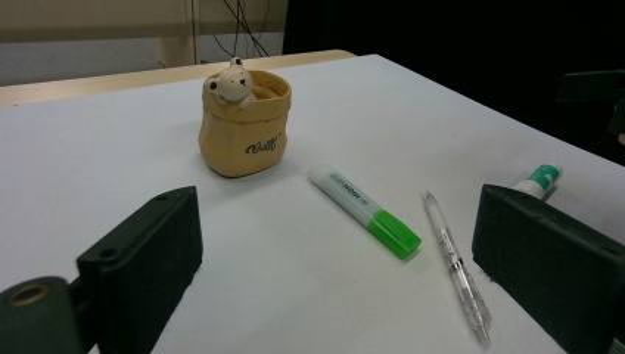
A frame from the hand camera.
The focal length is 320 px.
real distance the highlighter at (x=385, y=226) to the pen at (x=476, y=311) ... 8.8 centimeters
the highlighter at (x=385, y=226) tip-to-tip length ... 12.1 centimeters
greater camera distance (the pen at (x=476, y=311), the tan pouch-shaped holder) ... the tan pouch-shaped holder
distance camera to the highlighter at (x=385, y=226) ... 26.5 centimeters
